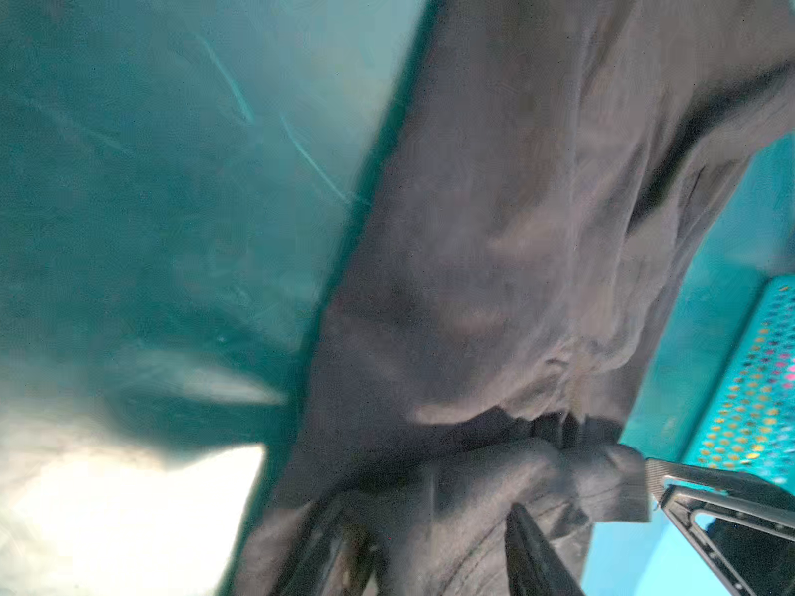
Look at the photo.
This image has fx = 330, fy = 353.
[INFO] in-plane offset from the gripper's centerline to the black cloth at <592, 118>: 56 mm to the right, 90 mm up
[INFO] forward distance from the fingertips along the gripper's pointing direction to the black cloth at <592, 118>: 67 mm
